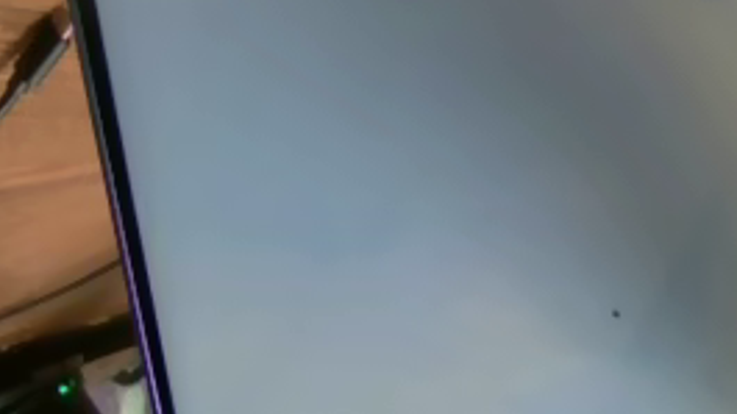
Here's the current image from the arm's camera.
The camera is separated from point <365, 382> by 0.083 metres.
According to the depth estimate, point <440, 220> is 0.075 metres from the camera.
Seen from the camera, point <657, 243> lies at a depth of 0.071 metres.
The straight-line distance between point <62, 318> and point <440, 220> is 0.597 metres.
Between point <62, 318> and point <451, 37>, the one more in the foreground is point <451, 37>.
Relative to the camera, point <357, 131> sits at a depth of 0.073 metres.
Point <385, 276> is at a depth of 0.078 metres.
